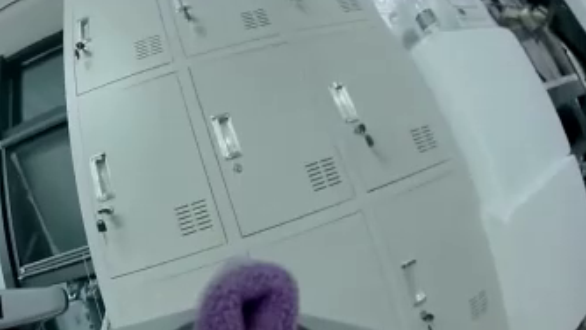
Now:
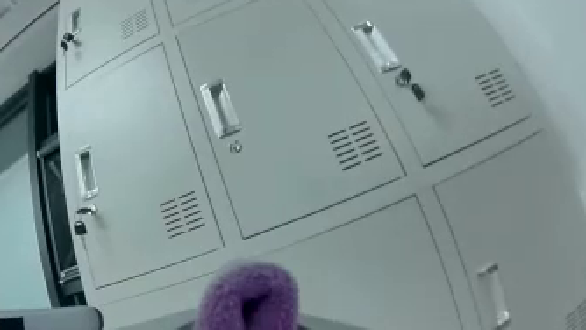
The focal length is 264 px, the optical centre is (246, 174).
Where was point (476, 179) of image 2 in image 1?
[403, 202]
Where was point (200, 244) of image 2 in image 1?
[207, 241]
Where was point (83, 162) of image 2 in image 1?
[98, 166]
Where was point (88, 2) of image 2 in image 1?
[98, 14]
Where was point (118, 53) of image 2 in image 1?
[133, 72]
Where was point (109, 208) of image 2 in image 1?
[125, 209]
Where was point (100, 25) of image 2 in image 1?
[113, 40]
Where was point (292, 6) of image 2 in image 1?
[284, 59]
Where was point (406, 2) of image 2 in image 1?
[369, 68]
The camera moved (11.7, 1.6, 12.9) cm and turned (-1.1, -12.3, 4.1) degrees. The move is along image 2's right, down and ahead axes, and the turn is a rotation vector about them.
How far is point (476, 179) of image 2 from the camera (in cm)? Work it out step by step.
Match in image 1: (403, 202)
Lens distortion: too large to triangulate
Depth by eye: about 33.2 cm
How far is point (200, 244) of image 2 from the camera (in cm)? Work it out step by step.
Match in image 1: (207, 241)
Lens distortion: small
With the camera's turn undone = (207, 241) rotated by (1.1, 12.3, -4.1) degrees = (269, 236)
Shift in x = 269 - 200 = 69 px
Pixels from centre = 269 - 246 = 23 px
Depth = (focal length * move right - pixels from centre * move ahead) / shift = (264 * 11.7 - 23 * 12.9) / 69 = (3088.8 - 296.7) / 69 = 2792.1 / 69 = 40.5 cm
